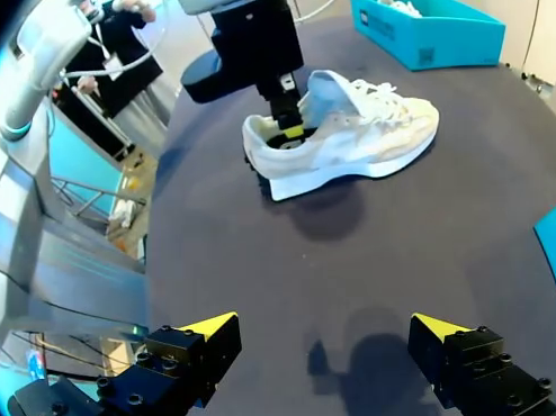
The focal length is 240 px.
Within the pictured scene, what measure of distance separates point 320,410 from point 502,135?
0.521 m

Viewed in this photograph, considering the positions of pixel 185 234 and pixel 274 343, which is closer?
pixel 274 343

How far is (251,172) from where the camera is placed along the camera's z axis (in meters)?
0.407

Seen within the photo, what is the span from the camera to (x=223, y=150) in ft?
1.537

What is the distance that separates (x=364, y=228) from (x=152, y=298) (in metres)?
0.380

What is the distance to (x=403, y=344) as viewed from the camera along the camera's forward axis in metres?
0.205

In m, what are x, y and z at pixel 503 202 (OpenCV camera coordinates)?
(0.313, -0.018, 0.222)

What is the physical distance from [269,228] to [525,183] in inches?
16.28

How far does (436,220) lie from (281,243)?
0.210 meters

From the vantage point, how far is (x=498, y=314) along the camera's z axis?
0.550ft

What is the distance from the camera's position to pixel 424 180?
286mm

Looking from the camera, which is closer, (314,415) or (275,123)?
(314,415)

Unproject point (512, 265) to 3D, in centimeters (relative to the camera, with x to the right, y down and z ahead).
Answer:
(29.3, 6.7, 18.3)

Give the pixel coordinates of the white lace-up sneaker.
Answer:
(342, 139)

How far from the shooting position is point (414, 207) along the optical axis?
10.79 inches

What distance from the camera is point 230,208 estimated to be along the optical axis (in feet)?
1.270

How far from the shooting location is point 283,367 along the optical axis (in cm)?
24.4

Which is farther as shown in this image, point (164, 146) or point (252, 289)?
point (164, 146)
